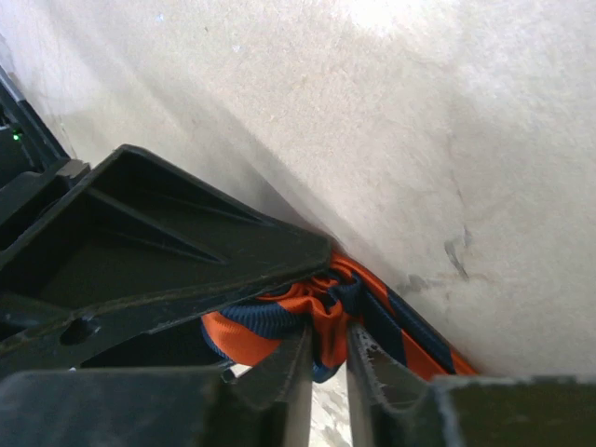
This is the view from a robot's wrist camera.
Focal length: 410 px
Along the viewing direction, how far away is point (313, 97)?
12.8 cm
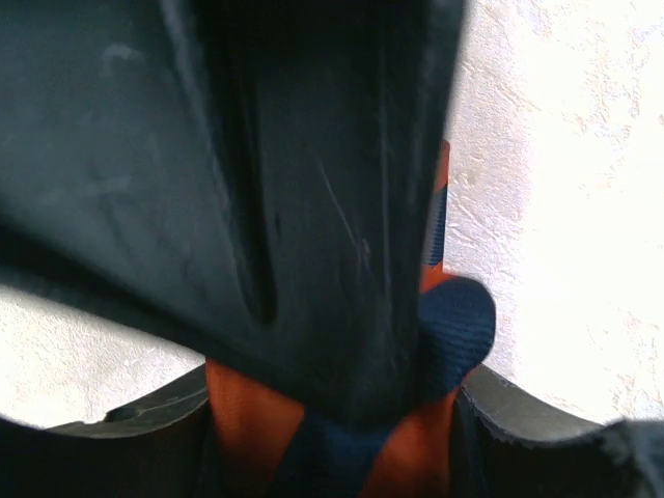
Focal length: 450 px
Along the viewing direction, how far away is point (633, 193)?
15.0 cm
